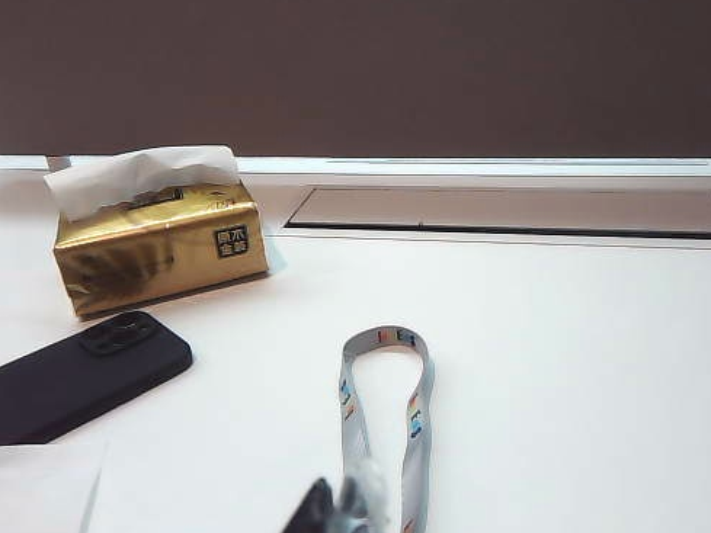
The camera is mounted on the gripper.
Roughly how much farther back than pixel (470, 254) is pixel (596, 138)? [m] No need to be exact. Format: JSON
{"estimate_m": 0.09}

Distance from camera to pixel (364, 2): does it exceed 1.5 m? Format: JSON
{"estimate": false}

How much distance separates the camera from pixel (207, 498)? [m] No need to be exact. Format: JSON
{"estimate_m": 0.32}

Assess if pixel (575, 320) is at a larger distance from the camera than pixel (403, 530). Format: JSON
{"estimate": true}

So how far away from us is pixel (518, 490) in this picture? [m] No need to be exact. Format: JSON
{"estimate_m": 0.31}

